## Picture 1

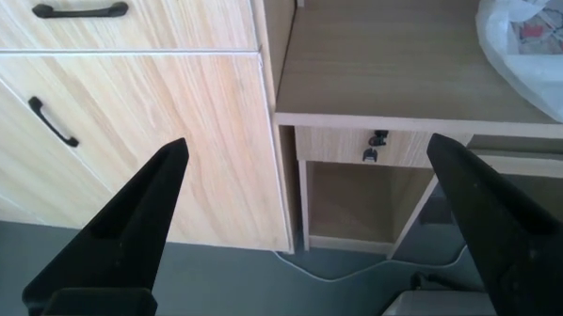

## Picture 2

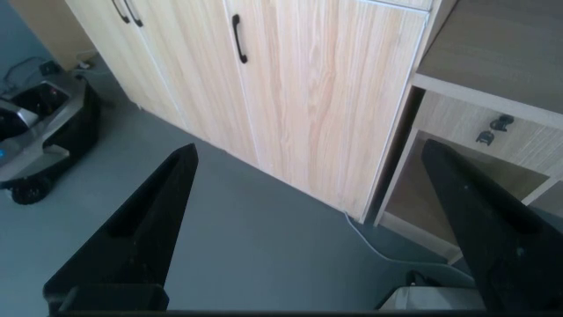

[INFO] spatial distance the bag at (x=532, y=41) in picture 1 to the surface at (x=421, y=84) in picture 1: 22.7 cm
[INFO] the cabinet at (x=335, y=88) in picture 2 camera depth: 64.5 cm
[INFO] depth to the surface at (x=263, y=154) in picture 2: 105.1 cm
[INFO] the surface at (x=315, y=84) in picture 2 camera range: 66.7 cm
